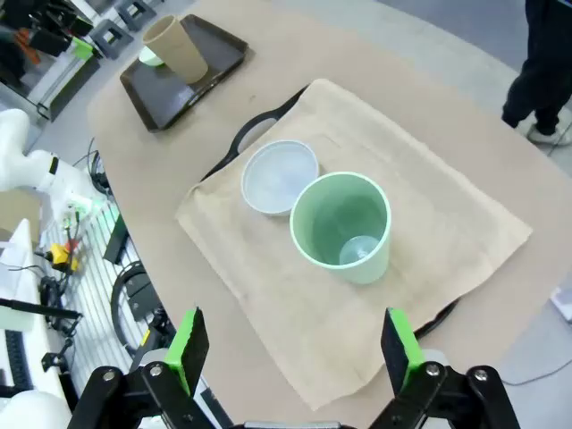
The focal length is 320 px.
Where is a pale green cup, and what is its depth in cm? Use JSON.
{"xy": [340, 218], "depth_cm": 35.7}
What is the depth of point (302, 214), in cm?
30.6
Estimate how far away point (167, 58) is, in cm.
56.9
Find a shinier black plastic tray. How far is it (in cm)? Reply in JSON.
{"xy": [159, 96], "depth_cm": 65.4}
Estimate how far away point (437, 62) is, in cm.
150.1
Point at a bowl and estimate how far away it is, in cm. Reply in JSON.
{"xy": [282, 167], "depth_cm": 45.3}
